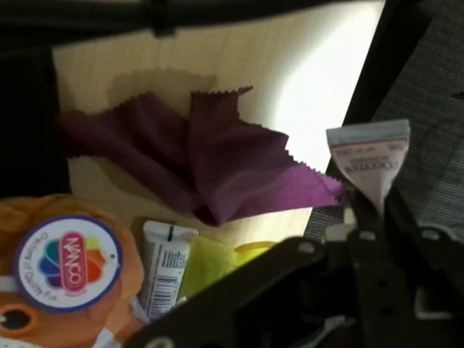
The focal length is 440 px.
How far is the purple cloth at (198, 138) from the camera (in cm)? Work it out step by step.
Actual size ~ 7.2 cm
Edge pixels: (196, 92), (203, 221)
Size in the image = sqrt((203 - 196)**2 + (221 - 92)**2) = 129 px
Distance = focal length * actual size / size in the image = 440 * 7.2 / 129 = 24.6 cm
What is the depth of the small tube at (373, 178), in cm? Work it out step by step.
Actual size ~ 3.0 cm
Edge pixels: (367, 123), (377, 210)
Size in the image = sqrt((377 - 367)**2 + (210 - 123)**2) = 88 px
Distance = focal length * actual size / size in the image = 440 * 3.0 / 88 = 15.0 cm
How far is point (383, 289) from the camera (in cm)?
9.7
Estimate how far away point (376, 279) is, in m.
0.100
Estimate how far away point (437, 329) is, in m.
0.093
